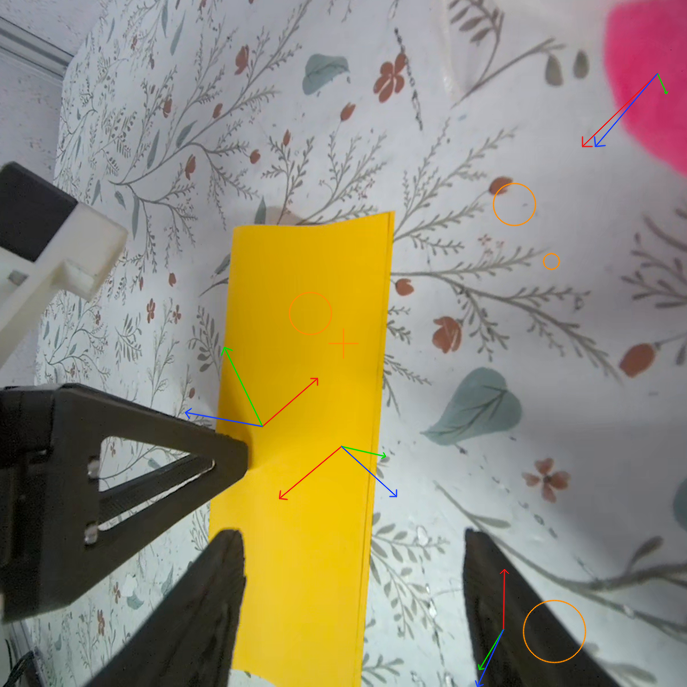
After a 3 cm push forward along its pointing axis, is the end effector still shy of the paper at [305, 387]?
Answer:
Yes.
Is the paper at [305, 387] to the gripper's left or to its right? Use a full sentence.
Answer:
Relative to the end effector, the paper at [305, 387] falls on the left.
